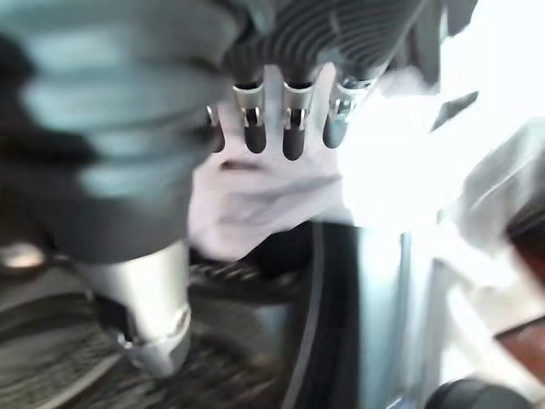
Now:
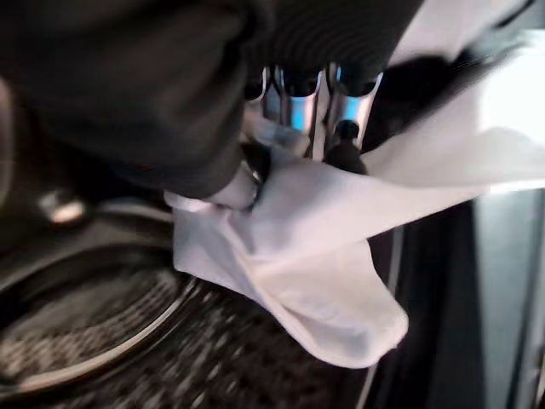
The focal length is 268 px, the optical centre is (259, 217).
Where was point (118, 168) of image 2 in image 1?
on the gripper
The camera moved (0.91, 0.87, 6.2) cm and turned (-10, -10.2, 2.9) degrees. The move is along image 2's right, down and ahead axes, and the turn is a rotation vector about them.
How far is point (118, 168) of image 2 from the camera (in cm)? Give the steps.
Same point in image 1: it moves with the camera, so can't triangulate
Estimated depth ≈ 6.6 cm
